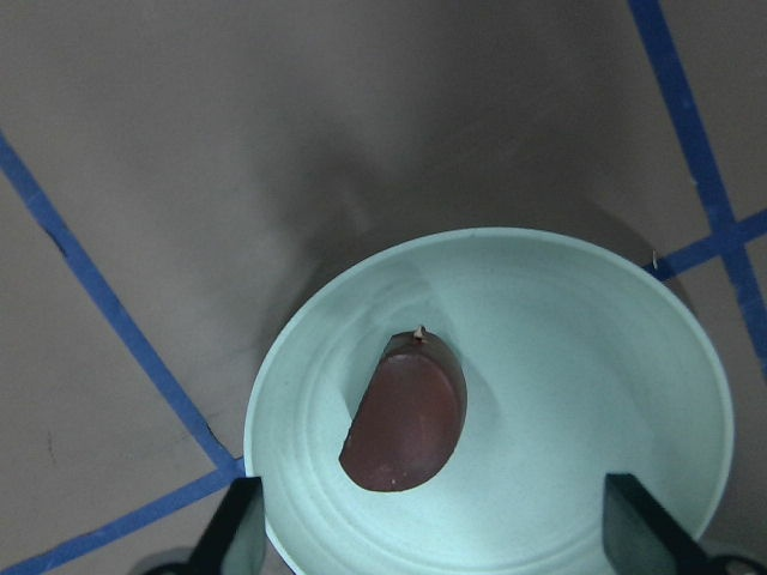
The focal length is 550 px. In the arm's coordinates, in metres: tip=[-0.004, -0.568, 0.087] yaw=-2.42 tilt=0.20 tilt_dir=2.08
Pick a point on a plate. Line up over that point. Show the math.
Plate: at (595, 376)
Going straight down, the gripper lands at: (425, 409)
Error right in the picture ≈ 0.074 m
Error up in the picture ≈ -0.005 m, ignoring height (the point only appears above the landing spot because of the viewpoint)
Picture right, in the arm's axes = (cos(yaw), sin(yaw)) = (cos(-2.42), sin(-2.42)) = (-0.751, -0.661)
Picture up, in the arm's axes = (-sin(yaw), cos(yaw)) = (0.661, -0.751)
Move = error right · picture right + error up · picture up = 0.074 · (-0.751, -0.661) + (-0.005) · (0.661, -0.751) = (-0.059, -0.045) m
Target = tip + move = (-0.004, -0.568) + (-0.059, -0.045) = (-0.063, -0.613) m
Distance to move = √((-0.059)² + (-0.045)²) = 0.074 m
Lined up before the move (within 0.02 m)? 0.074 ≥ 0.02, so no
